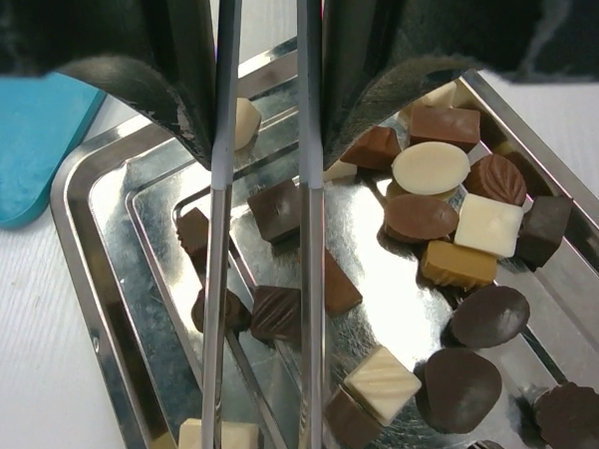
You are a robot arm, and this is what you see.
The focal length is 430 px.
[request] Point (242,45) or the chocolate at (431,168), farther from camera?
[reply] point (242,45)
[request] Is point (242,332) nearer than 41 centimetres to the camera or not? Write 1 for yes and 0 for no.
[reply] 1
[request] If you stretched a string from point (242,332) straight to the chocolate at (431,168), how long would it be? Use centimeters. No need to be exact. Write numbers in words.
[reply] thirteen centimetres
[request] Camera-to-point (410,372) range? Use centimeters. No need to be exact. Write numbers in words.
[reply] twenty centimetres
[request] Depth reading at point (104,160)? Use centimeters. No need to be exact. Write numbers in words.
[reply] twenty-six centimetres
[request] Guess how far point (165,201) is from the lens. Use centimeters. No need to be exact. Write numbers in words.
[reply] twenty-five centimetres
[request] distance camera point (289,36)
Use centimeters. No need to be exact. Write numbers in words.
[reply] twenty-nine centimetres
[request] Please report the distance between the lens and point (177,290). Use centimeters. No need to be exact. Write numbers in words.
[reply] twenty-three centimetres
